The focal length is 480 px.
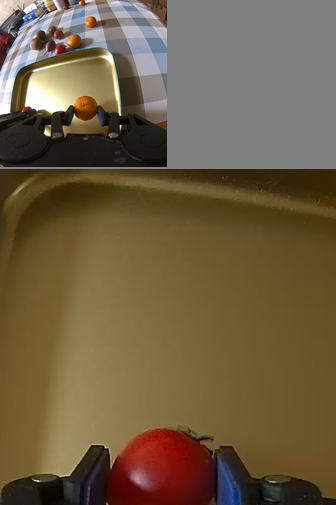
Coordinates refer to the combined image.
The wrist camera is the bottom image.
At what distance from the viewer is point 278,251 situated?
22.4 centimetres

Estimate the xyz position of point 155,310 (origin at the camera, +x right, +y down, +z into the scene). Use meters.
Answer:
(-0.006, -0.012, 0.206)

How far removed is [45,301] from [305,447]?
5.02 inches

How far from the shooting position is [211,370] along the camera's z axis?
19.9cm

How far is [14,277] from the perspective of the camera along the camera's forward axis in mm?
204

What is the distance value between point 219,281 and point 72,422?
0.299 feet

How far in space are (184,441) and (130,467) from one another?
1.8 cm

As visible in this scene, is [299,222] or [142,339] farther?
[299,222]

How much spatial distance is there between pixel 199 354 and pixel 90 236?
75 millimetres

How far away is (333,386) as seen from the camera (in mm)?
201

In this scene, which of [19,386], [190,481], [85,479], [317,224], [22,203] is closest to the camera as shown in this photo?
[85,479]

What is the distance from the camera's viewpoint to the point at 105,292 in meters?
0.207

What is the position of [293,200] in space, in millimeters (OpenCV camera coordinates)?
(65, -71, 232)

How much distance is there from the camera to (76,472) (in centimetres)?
12.1

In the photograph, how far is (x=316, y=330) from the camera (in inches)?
8.30

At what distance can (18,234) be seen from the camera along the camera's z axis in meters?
0.210

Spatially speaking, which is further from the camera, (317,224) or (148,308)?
(317,224)
